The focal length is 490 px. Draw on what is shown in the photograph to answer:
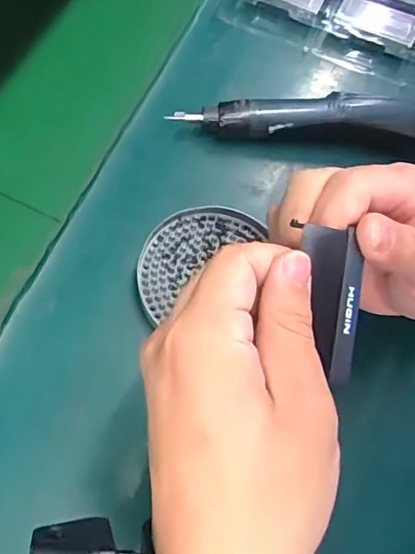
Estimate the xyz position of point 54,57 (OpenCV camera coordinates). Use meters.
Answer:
(-0.155, -0.223, 0.463)

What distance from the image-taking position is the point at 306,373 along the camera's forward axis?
0.19 meters

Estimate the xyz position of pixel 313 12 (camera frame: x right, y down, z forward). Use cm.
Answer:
(10.0, -25.9, 48.2)

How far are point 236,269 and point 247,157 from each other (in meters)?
0.26

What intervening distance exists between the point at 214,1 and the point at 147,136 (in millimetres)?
184

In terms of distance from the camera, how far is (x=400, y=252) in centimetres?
23.3

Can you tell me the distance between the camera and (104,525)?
190 mm

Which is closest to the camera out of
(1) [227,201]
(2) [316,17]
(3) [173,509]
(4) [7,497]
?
(3) [173,509]

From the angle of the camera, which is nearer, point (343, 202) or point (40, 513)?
point (343, 202)

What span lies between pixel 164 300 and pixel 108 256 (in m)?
0.07

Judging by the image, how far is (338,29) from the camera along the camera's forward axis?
483 millimetres

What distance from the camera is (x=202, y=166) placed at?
17.14 inches

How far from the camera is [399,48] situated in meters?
0.48

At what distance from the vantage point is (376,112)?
1.416 ft

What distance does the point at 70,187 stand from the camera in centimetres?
42.0

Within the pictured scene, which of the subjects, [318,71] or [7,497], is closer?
[7,497]

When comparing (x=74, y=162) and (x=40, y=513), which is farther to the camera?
(x=74, y=162)

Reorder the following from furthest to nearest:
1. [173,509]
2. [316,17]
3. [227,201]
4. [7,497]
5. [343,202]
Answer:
[316,17], [227,201], [7,497], [343,202], [173,509]

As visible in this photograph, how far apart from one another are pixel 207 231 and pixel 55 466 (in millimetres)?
209

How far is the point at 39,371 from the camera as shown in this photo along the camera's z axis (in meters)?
0.37

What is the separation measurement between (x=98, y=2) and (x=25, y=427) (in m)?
0.43

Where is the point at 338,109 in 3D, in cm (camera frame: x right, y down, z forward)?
(10.6, -14.2, 42.6)

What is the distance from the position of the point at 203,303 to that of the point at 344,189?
0.09 meters
